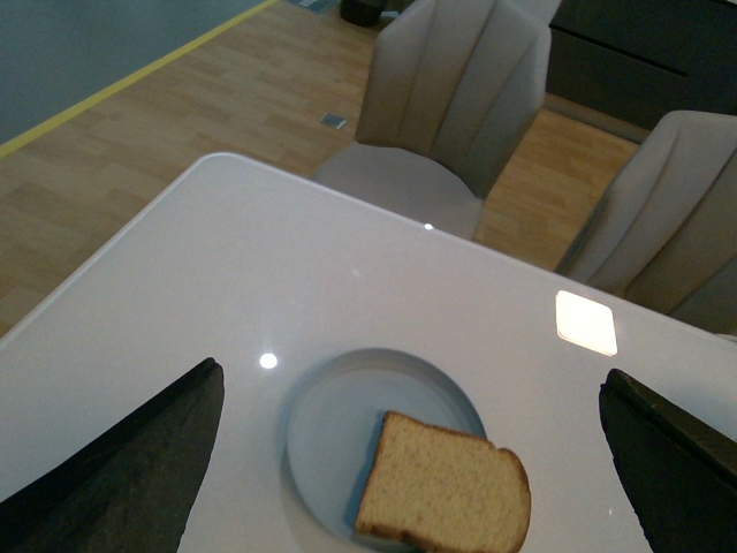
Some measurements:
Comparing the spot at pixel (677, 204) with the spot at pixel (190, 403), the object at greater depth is the spot at pixel (677, 204).
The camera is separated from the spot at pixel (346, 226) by 67.5 centimetres.
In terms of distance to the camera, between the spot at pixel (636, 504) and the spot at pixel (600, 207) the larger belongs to the spot at pixel (600, 207).
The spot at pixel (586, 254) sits 106.5 centimetres from the camera.
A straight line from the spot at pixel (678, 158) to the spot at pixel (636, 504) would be 112.8 centimetres long.
